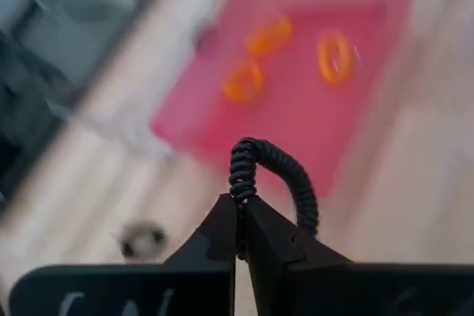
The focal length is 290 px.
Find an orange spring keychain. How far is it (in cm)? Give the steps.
Location: (333, 47)
Edge pixels: (318, 59), (353, 57)
Size in pixels = √((353 - 318)² + (59 - 57)²) = 35 px
True size ≈ 3.5 cm
Depth = focal length × true size / size in pixels = 290 × 3.5 / 35 = 29.0 cm
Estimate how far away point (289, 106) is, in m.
0.302
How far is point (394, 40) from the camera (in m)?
0.277
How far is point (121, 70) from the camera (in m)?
0.518
